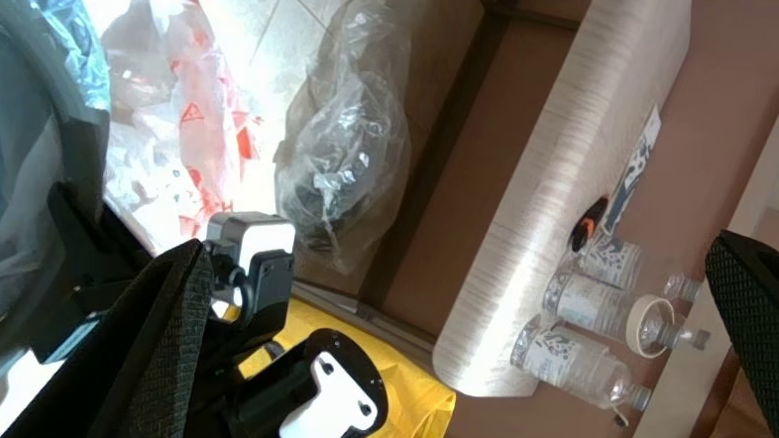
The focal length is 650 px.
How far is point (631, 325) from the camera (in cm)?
83.2
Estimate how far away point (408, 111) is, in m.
1.137
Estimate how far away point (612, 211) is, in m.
1.018
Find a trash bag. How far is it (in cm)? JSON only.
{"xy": [343, 164], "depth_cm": 84.8}
